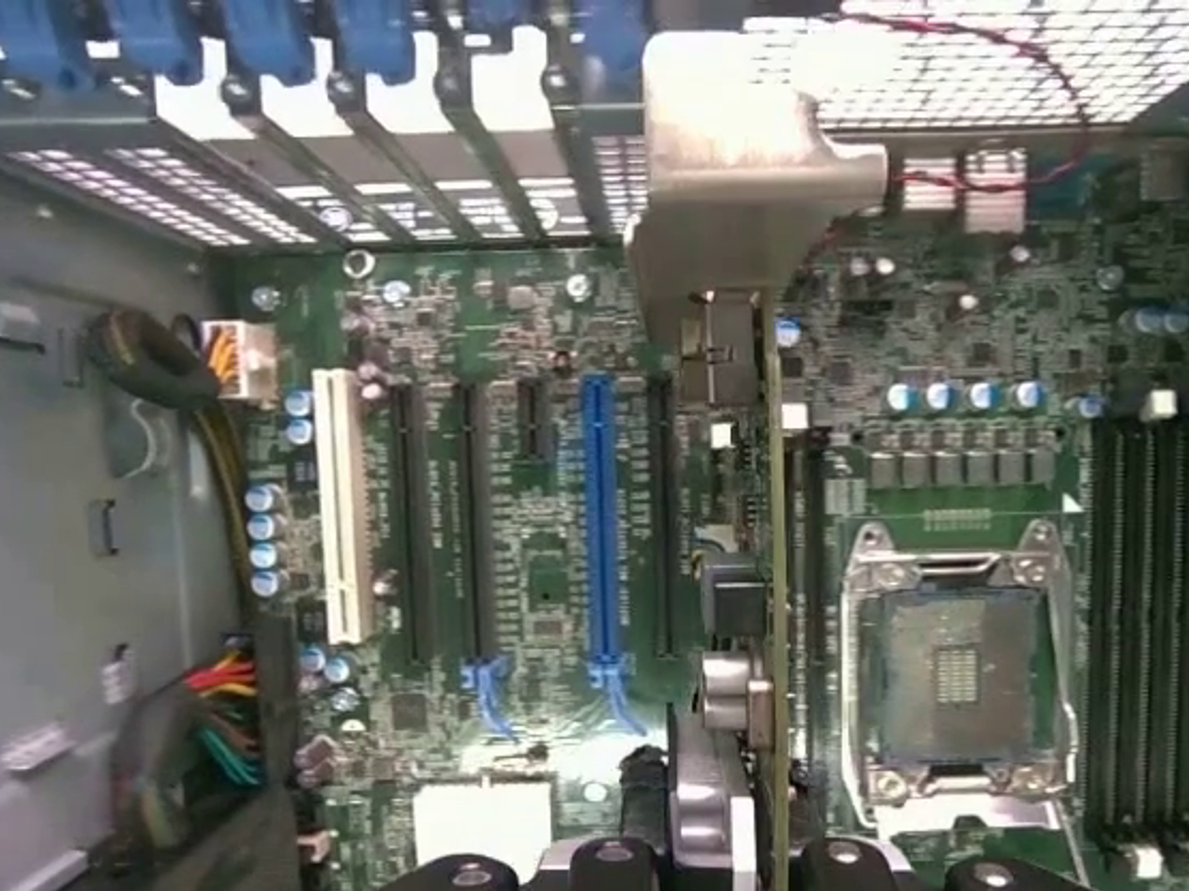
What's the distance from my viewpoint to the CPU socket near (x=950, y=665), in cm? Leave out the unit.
27.7
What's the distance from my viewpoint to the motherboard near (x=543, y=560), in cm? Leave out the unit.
27.5
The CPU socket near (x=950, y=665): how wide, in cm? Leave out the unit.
7.6
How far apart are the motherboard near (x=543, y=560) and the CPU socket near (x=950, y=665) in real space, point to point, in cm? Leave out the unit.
13.8
